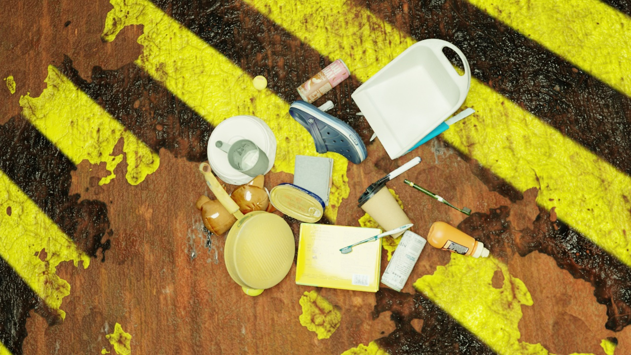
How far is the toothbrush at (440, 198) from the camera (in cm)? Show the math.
Edges: (403, 181), (470, 213)
Actual span parallel to the image plane ~ 19.2 cm
Apparent span = sqrt((470 - 403)**2 + (213 - 181)**2) = 74 px
Focal length ~ 450 px
Distance = focal length * actual span / apparent span = 450 * 19.2 / 74 = 116.8 cm
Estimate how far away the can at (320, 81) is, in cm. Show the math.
Edges: (301, 97), (346, 65)
Actual span parallel to the image plane ~ 15.4 cm
Apparent span = sqrt((346 - 301)**2 + (97 - 65)**2) = 55 px
Distance = focal length * actual span / apparent span = 450 * 15.4 / 55 = 126.0 cm
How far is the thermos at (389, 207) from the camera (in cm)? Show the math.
Edges: (383, 185), (411, 223)
Actual span parallel to the image plane ~ 11.8 cm
Apparent span = sqrt((411 - 383)**2 + (223 - 185)**2) = 47 px
Distance = focal length * actual span / apparent span = 450 * 11.8 / 47 = 113.0 cm
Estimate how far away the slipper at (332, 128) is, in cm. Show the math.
Edges: (289, 113), (367, 154)
Actual span parallel to the image plane ~ 23.3 cm
Apparent span = sqrt((367 - 289)**2 + (154 - 113)**2) = 88 px
Distance = focal length * actual span / apparent span = 450 * 23.3 / 88 = 119.1 cm
